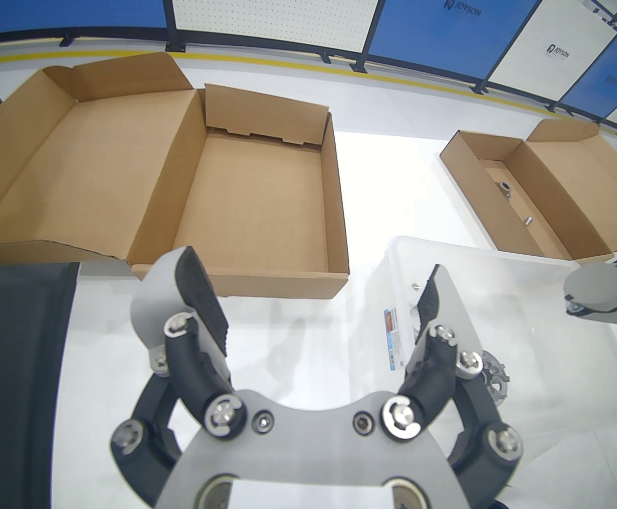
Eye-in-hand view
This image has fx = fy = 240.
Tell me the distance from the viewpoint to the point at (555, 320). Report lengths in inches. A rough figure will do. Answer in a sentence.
Seen from the camera, the point at (555, 320) lies at a depth of 15 in.
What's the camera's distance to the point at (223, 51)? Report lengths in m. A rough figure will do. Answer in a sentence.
The point at (223, 51) appears at a camera distance of 1.52 m.
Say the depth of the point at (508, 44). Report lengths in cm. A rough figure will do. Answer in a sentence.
The camera is separated from the point at (508, 44) by 171 cm.
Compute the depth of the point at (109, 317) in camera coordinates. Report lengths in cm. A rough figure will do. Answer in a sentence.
The distance between the lens and the point at (109, 317) is 25 cm.
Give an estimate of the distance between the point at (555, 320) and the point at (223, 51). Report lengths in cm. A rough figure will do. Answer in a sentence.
In the real scene, the point at (555, 320) and the point at (223, 51) are separated by 210 cm, point to point.
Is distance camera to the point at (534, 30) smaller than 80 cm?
nope
